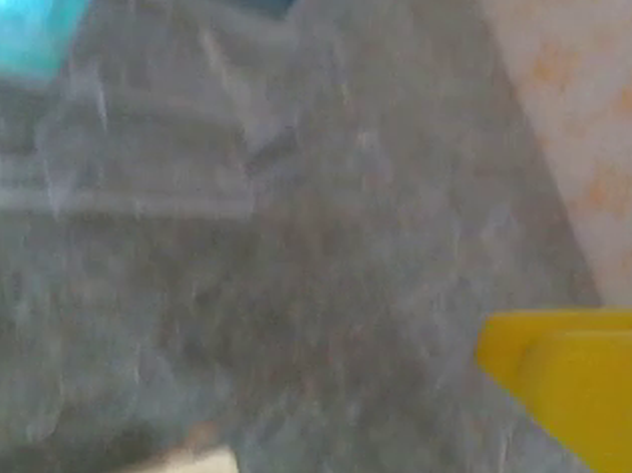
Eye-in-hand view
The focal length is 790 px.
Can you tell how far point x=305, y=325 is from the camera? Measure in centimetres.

around 31.2 centimetres

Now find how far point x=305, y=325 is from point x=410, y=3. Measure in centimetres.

around 36.2 centimetres

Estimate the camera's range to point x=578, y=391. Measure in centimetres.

around 15.2 centimetres

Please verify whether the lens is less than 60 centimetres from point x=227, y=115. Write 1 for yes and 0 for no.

1

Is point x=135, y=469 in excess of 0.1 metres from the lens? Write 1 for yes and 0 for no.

1

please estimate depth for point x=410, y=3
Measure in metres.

around 0.596 metres

